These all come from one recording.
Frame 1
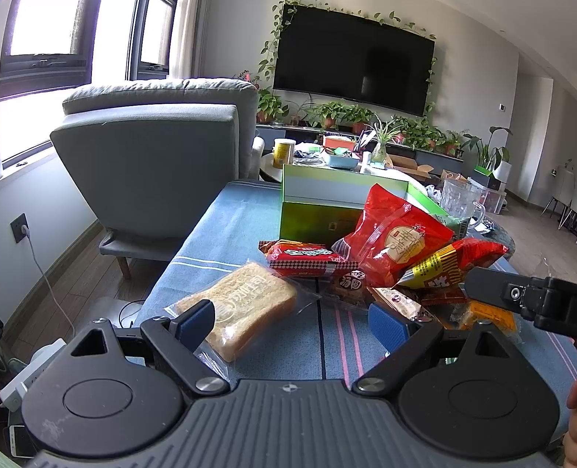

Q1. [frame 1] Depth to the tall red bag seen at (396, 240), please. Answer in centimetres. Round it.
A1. The depth is 29 cm.

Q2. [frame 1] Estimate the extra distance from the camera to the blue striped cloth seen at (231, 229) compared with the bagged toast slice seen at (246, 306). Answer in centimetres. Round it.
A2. The blue striped cloth seen at (231, 229) is farther by 17 cm.

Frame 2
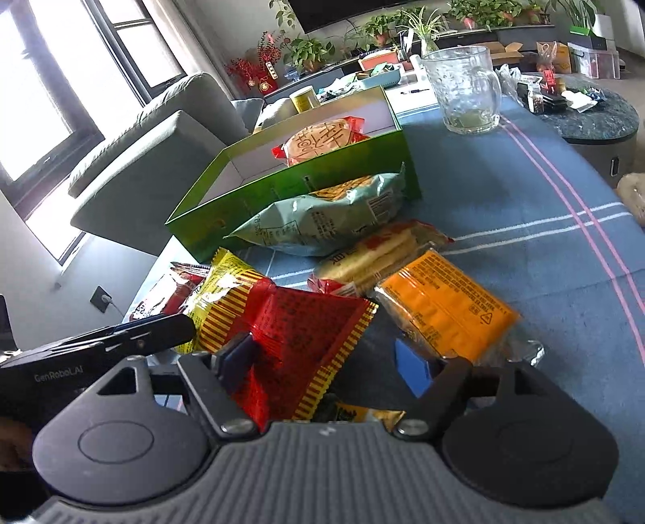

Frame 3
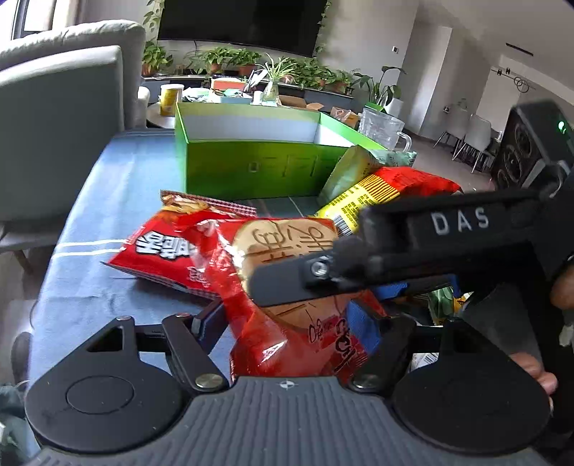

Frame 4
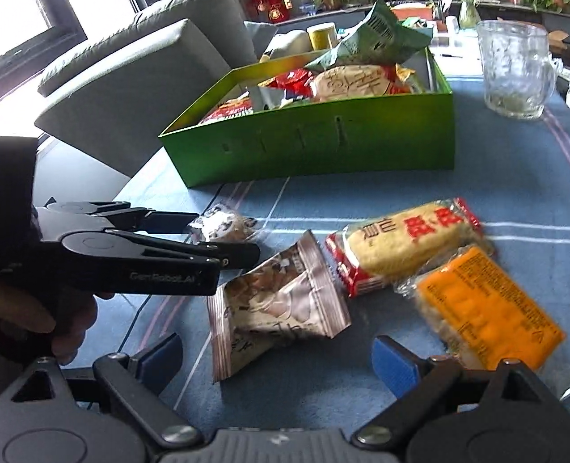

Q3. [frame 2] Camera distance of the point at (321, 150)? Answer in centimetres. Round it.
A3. 29 cm, roughly.

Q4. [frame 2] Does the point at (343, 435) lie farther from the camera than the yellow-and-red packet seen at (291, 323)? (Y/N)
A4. N

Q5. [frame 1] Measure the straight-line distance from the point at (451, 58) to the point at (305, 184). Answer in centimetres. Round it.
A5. Close to 302 cm.

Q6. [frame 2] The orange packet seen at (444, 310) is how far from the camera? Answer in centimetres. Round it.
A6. Its depth is about 14 cm.

